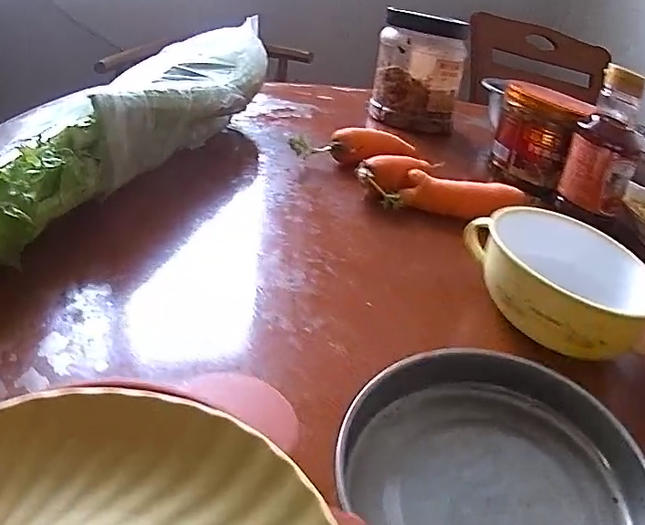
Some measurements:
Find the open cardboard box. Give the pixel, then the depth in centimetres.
not in this picture
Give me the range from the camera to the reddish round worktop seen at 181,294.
about 29.6 cm
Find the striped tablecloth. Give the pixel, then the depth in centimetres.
striped tablecloth not found
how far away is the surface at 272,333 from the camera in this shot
about 27.6 cm
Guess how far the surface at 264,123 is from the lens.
about 58.0 cm
